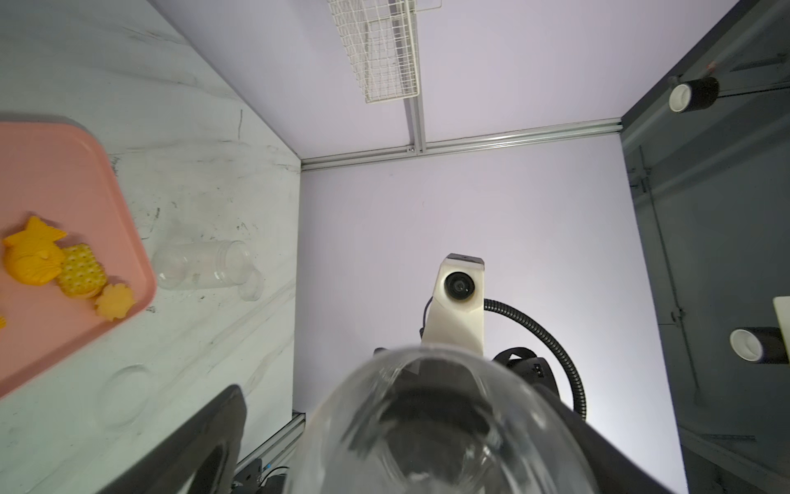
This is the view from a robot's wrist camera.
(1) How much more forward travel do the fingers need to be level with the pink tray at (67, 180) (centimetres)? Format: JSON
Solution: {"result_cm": 24.4}
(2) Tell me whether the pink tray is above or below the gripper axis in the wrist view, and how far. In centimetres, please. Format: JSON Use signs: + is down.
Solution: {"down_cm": -0.7}
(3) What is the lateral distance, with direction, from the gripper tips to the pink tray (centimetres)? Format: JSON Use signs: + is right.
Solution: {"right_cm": -36.1}
